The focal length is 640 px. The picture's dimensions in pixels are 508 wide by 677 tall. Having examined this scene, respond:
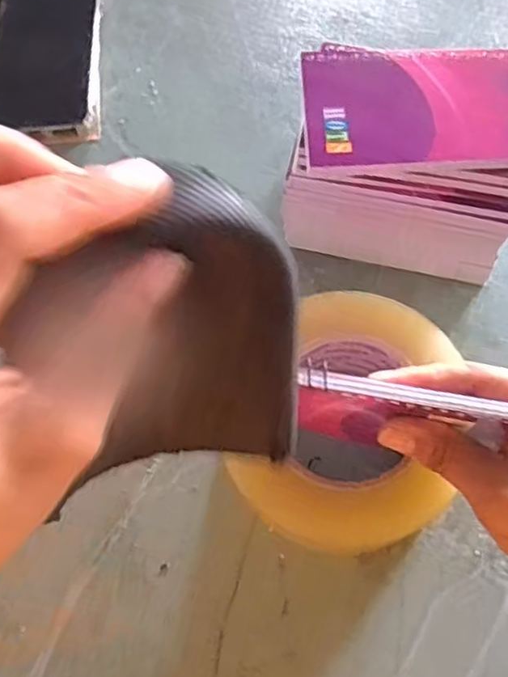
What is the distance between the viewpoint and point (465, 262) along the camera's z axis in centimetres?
39.4

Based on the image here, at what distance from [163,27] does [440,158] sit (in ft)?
0.954

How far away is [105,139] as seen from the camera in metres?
0.465

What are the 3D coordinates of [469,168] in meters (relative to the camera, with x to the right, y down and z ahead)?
(0.114, -0.090, 0.325)

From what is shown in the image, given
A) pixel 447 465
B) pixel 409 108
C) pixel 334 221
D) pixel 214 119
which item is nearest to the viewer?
pixel 447 465

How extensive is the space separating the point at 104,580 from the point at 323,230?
0.234 m

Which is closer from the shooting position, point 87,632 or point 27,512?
point 27,512

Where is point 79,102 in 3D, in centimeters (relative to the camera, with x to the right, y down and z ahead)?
(-12.2, -16.8, 46.1)

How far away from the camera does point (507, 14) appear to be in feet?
1.621

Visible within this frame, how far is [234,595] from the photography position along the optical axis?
34.2 centimetres

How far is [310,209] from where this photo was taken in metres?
0.394

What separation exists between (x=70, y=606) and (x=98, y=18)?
41.2cm

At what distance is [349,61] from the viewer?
0.350 m

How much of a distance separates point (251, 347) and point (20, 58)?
1.248 feet

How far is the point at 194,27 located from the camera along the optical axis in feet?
1.654

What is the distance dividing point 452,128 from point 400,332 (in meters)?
0.112

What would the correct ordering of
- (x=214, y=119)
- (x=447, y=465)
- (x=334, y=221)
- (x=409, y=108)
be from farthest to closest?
(x=214, y=119), (x=334, y=221), (x=409, y=108), (x=447, y=465)

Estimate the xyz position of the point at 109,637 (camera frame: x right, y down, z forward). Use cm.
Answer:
(-7.1, 15.1, 34.1)

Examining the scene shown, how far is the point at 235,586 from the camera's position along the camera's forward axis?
1.129 ft

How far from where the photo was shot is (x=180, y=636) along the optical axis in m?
0.337

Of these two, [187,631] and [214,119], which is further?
[214,119]

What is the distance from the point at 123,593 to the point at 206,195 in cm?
25.0

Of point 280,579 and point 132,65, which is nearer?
point 280,579
